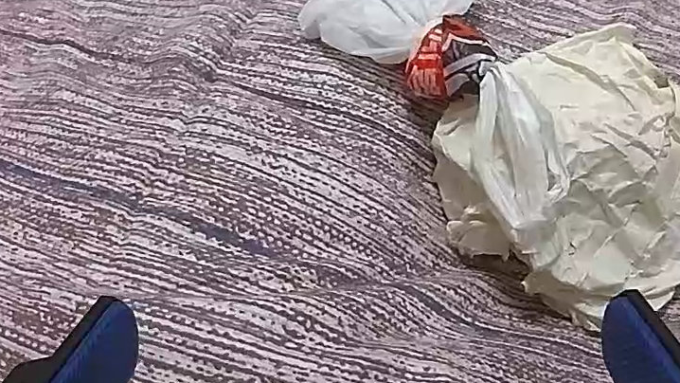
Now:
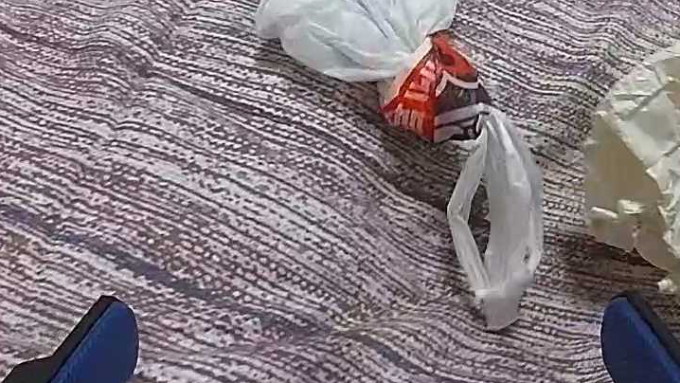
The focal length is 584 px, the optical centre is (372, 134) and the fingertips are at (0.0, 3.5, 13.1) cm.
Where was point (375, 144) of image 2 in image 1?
[415, 129]
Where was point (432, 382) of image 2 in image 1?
[471, 330]
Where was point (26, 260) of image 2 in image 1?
[112, 229]
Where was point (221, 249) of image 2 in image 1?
[281, 214]
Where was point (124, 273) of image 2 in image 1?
[198, 235]
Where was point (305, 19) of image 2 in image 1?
[336, 13]
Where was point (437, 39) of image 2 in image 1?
[450, 18]
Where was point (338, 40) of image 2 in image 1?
[362, 26]
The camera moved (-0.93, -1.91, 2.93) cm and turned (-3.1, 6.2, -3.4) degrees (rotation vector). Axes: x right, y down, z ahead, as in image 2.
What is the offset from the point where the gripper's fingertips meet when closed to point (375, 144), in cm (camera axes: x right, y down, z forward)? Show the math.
In image 1: (415, 129)
Lens distortion: small
Without the rotation = (415, 129) rotated by (3.1, -6.2, 3.4) degrees = (353, 98)
Parallax in y = 98 - 144 = -46 px
Pixels from centre = 98 - 134 = -36 px
Depth = (focal length × move down - pixels from centre × move ahead) / parallax = (584 × (-1.91) - (-36) × 2.93) / (-46) = (-1115.44 - (-105.48)) / (-46) = -1009.96 / (-46) = 22.0 cm
Right of the camera = (x - centre x) × depth / focal length = (375 - 372) × 22.0 / 584 = 0.1 cm
Down from the camera = (y - centre y) × depth / focal length = (144 - 134) × 22.0 / 584 = 0.4 cm
From the fingertips = (right, down, depth) - fingertips = (0.1, 0.4, 22.0) - (0.0, 3.5, 13.1) = (0.1, -3.1, 8.9) cm
Is that point where the fingertips would close? no
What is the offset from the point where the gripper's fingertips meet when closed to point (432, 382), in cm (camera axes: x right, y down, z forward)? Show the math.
In image 1: (471, 330)
Lens distortion: too large to triangulate
Depth by eye ≈ 17.3 cm
Right of the camera ≈ 1.9 cm
Down from the camera ≈ 7.9 cm
From the fingertips = (right, down, depth) - fingertips = (1.9, 7.9, 17.3) - (0.0, 3.5, 13.1) = (1.9, 4.4, 4.2) cm
Is that point where the fingertips would close? no
